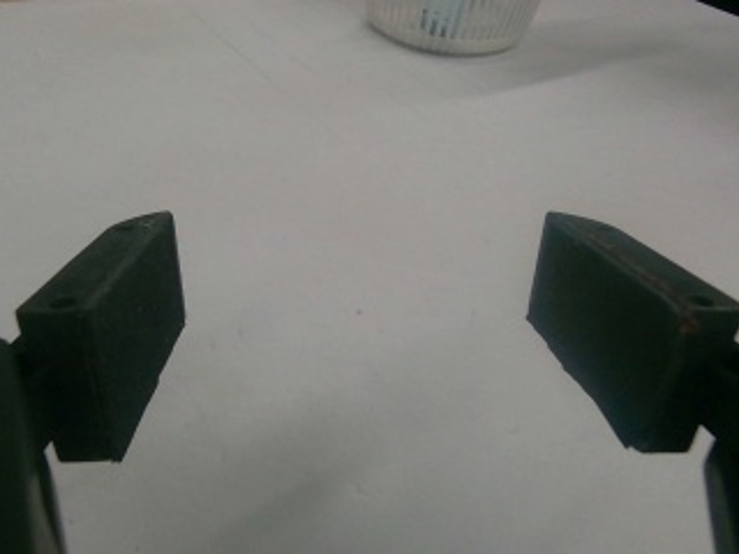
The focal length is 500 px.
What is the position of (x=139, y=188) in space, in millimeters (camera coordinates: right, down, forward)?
(-98, -38, 206)

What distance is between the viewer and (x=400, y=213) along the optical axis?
22.4 centimetres

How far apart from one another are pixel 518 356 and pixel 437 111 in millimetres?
172

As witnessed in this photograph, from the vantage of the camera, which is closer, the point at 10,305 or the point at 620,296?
the point at 620,296

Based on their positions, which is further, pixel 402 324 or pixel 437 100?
pixel 437 100

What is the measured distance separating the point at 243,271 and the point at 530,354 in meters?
0.11

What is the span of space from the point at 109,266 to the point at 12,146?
183 mm

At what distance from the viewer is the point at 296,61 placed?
315 millimetres

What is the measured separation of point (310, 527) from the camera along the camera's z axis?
0.13 meters

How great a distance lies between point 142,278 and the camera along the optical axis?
0.279 feet

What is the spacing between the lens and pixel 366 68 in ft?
1.06

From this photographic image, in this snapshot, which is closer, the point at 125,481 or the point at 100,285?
the point at 100,285

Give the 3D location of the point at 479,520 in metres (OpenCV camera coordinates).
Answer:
(0.029, 0.066, 0.137)

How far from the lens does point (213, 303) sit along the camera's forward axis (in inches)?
6.72

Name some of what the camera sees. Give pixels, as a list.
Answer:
- basket (453,24)

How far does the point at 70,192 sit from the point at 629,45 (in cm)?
44.9

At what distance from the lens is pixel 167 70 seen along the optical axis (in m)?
0.28

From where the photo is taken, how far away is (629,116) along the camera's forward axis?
1.104ft
